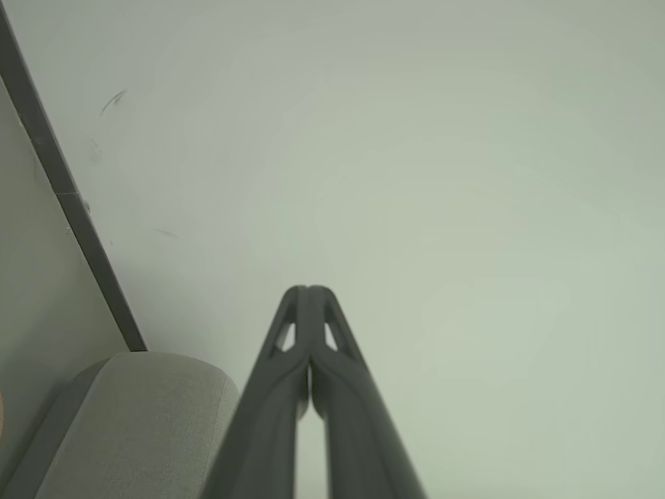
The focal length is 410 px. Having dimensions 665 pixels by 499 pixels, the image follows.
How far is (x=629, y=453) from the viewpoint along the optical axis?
1.13 meters

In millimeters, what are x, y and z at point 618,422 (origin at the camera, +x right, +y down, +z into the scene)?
(766, 465, 1059)

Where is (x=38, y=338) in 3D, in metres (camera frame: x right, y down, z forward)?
(-0.540, 0.162, 0.697)

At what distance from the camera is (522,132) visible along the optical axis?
0.71 metres

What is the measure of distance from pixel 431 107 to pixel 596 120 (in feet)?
0.94

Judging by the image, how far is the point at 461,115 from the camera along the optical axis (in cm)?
69.9

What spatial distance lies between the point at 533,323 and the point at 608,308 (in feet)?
0.54

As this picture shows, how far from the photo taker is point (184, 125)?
69.0cm

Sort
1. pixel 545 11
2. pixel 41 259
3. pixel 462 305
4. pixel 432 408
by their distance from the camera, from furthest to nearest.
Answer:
pixel 432 408 → pixel 462 305 → pixel 41 259 → pixel 545 11

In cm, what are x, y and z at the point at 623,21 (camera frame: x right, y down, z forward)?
(45.2, -35.6, 63.7)

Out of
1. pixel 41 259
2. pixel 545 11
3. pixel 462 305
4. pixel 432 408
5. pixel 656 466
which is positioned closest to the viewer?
pixel 545 11

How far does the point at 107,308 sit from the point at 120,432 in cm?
38.9

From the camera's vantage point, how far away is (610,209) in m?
0.78

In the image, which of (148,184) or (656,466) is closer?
(148,184)

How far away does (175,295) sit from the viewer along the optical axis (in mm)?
845

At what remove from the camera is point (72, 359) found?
775mm

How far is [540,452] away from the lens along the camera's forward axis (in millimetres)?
1104

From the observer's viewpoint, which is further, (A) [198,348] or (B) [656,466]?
(B) [656,466]

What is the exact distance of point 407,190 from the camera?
761 mm

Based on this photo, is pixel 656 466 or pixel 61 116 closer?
pixel 61 116

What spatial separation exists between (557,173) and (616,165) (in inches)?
4.20

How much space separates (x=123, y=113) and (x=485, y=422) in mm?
1085

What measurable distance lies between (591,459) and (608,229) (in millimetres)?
755
